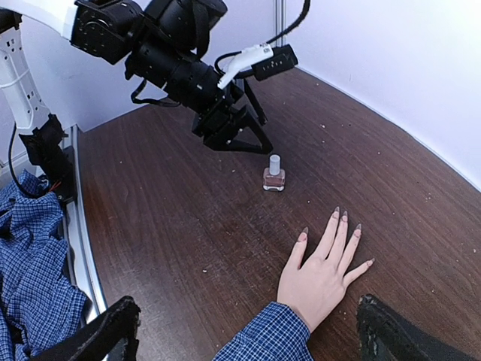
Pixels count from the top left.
**Does the end effector have to travel left to line up with the small polish bottle at (274, 176)?**
No

**How far ahead of the fingertips is the small polish bottle at (274, 176), measured along the gripper's pointing direction?**
316 mm

